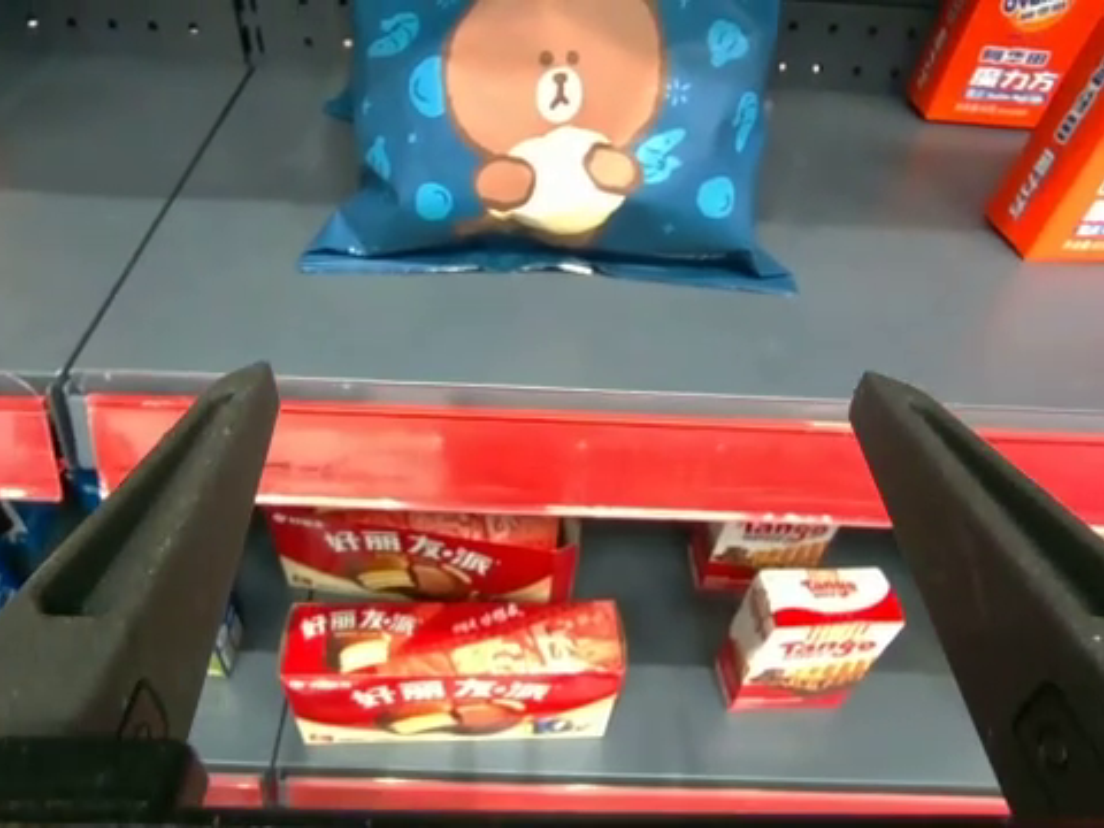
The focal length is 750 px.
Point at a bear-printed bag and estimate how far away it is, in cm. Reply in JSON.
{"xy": [557, 116], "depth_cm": 29.0}
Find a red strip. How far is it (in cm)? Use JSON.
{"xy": [415, 456], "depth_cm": 27.7}
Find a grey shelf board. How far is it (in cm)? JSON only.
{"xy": [895, 744], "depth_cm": 59.8}
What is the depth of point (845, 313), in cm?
31.5
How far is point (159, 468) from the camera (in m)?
0.094
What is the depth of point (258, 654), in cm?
62.4
